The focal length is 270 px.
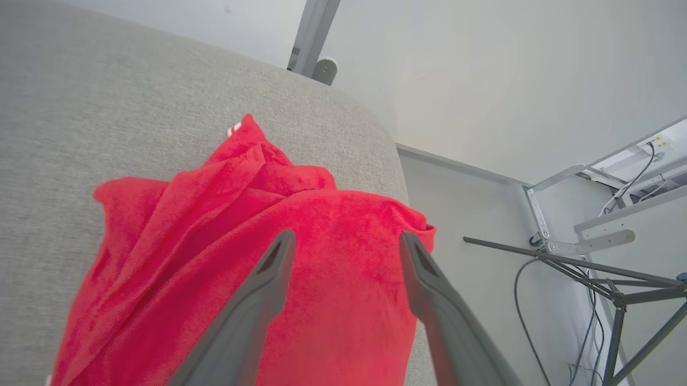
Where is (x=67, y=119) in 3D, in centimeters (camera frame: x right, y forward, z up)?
(-19.5, 17.8, 5.3)

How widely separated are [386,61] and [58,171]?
577mm

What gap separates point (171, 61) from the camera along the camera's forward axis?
24.6 cm

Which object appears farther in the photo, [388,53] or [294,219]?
[388,53]

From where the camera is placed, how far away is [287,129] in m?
0.270

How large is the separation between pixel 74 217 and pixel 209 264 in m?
0.089

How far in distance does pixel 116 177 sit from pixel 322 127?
19.0 cm

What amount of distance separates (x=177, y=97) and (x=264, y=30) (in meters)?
0.243

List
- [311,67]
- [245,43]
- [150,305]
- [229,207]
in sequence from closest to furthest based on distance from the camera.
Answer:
[150,305]
[229,207]
[245,43]
[311,67]

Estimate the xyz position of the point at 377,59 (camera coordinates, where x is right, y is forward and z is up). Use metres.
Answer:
(0.076, 0.577, 0.294)

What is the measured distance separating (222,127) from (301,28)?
1.118 feet

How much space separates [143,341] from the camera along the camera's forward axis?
133mm

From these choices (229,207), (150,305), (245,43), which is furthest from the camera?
(245,43)

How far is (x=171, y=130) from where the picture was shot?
21.1 centimetres

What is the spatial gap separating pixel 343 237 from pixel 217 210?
87 millimetres

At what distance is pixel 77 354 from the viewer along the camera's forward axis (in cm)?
11.7

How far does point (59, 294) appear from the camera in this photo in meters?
0.137

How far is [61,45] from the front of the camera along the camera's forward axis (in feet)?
0.666

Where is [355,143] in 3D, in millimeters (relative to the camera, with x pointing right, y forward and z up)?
(15, 313, 59)

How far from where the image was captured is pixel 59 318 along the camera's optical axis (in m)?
0.133

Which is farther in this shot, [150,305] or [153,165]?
[153,165]

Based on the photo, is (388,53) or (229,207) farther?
(388,53)

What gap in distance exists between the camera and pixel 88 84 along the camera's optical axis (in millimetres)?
197
